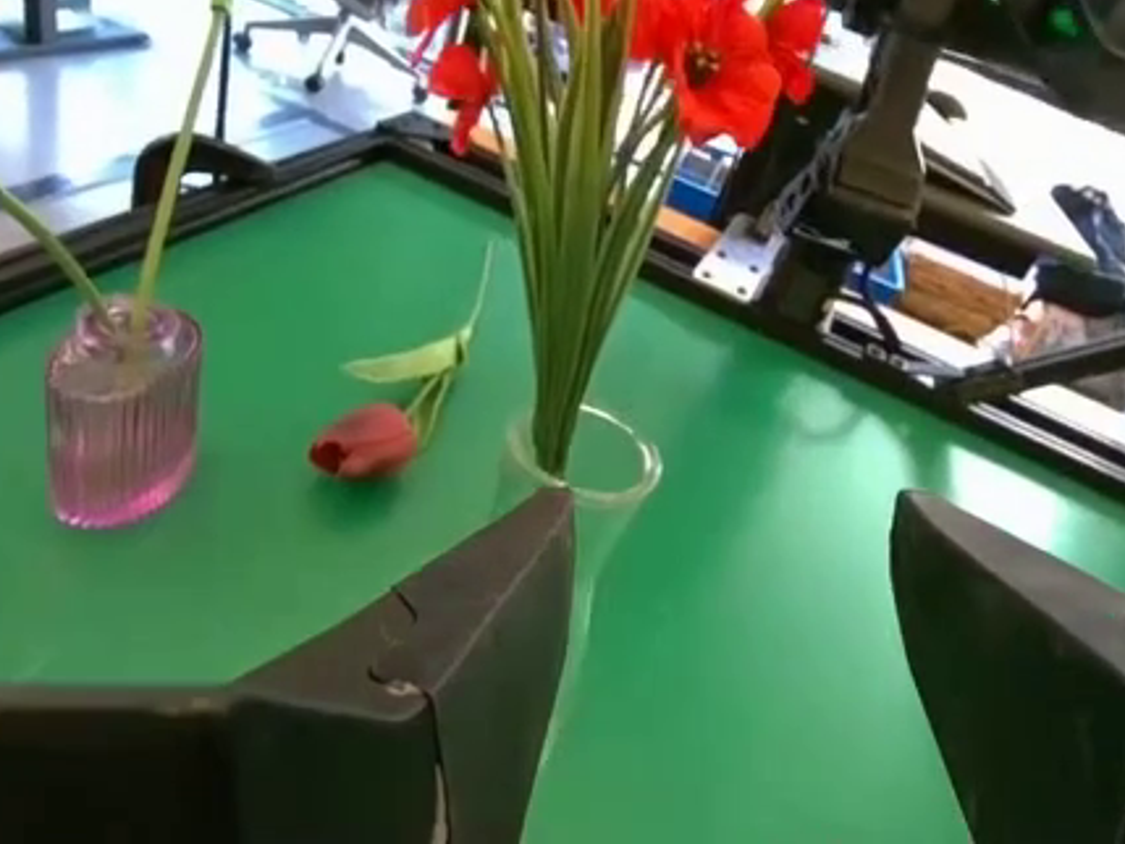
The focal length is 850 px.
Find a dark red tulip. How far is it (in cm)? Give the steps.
Location: (365, 446)
Edge pixels: (315, 441), (415, 441)
Size in the image = 415 - 315 = 100 px
True size ~ 4.5 cm
Distance from the camera = focal length * true size / size in the image = 850 * 4.5 / 100 = 38.2 cm
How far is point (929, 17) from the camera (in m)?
0.381
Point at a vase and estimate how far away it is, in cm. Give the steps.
Location: (121, 381)
Edge pixels: (123, 300), (123, 522)
Size in the image = 522 - 300 = 222 px
True size ~ 8.9 cm
Distance from the camera = focal length * true size / size in the image = 850 * 8.9 / 222 = 34.1 cm
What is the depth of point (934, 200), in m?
1.004
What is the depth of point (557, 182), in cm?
21.2
